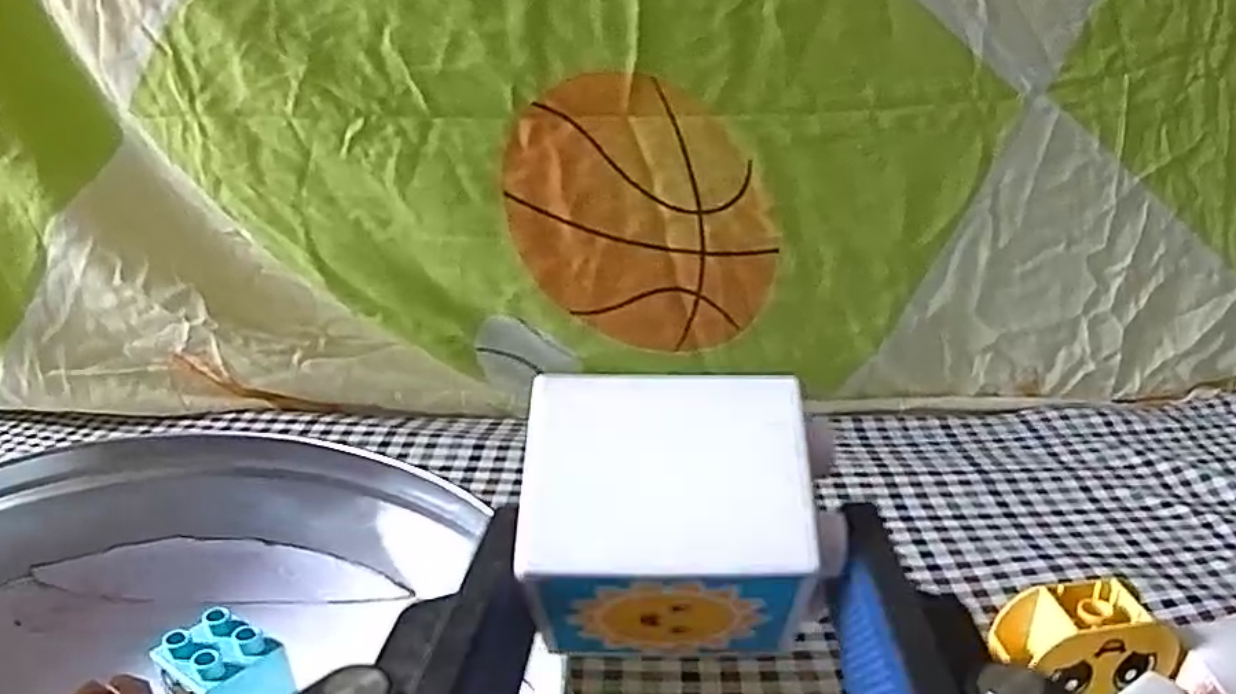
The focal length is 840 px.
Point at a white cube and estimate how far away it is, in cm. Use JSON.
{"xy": [667, 474], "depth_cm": 10.8}
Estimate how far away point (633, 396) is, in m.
0.116
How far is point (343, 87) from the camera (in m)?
0.419
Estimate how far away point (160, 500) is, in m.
0.291
